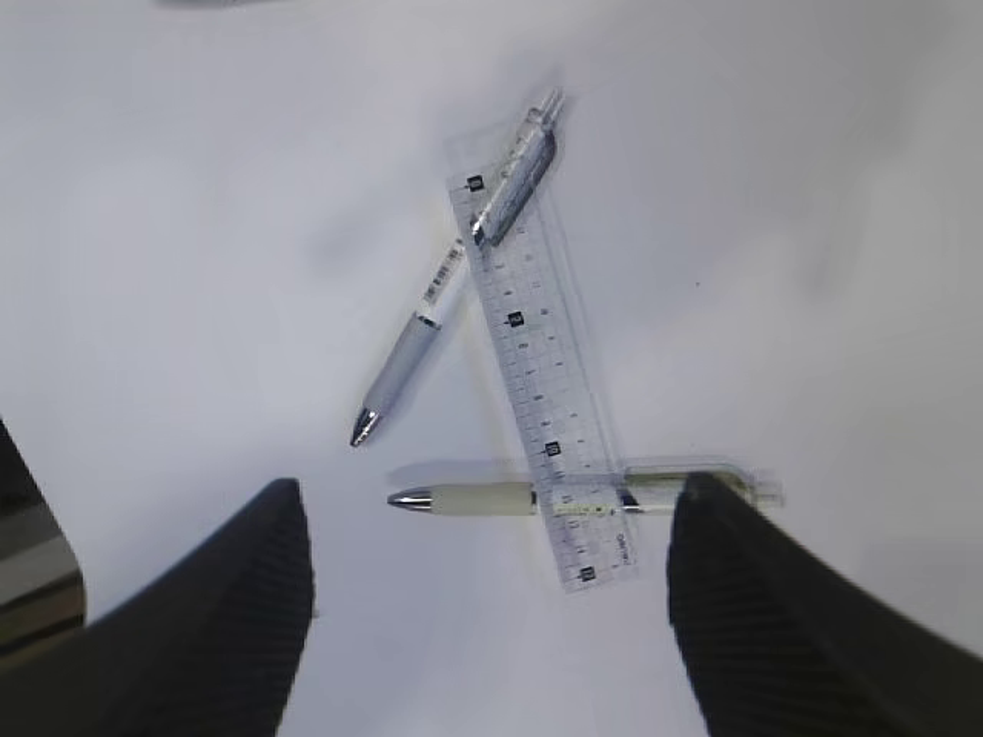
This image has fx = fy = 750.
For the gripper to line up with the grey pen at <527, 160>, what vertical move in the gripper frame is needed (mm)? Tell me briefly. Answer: 20 mm up relative to the gripper axis.
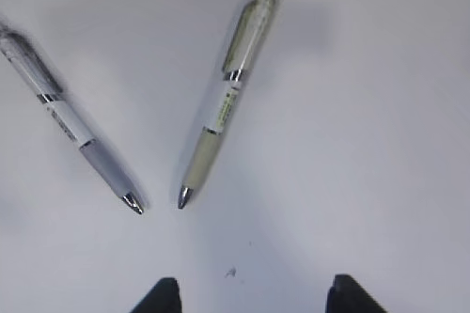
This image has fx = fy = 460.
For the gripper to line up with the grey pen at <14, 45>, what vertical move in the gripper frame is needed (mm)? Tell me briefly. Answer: 38 mm up relative to the gripper axis.
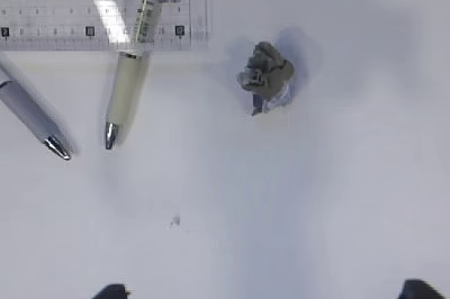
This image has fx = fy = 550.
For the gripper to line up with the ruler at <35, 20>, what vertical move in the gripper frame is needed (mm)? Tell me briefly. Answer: 27 mm up relative to the gripper axis.
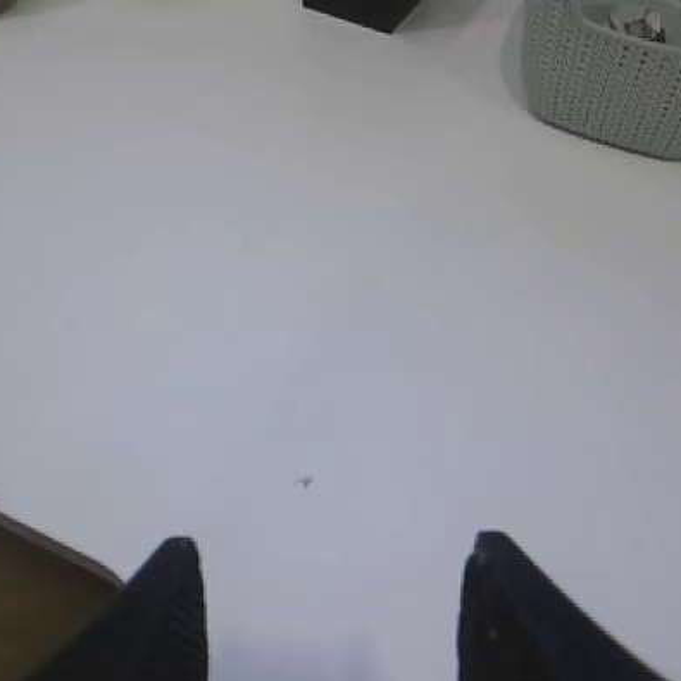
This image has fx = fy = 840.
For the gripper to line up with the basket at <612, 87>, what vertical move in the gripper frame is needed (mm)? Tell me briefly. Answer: 24 mm up relative to the gripper axis.
